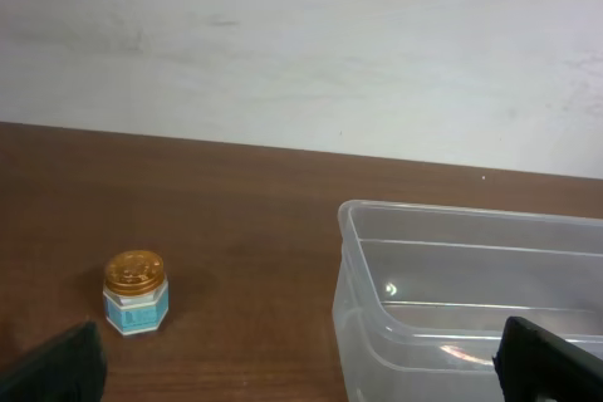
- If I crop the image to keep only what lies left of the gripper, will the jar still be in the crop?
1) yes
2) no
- 1
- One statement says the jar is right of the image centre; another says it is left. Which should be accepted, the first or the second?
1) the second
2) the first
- 1
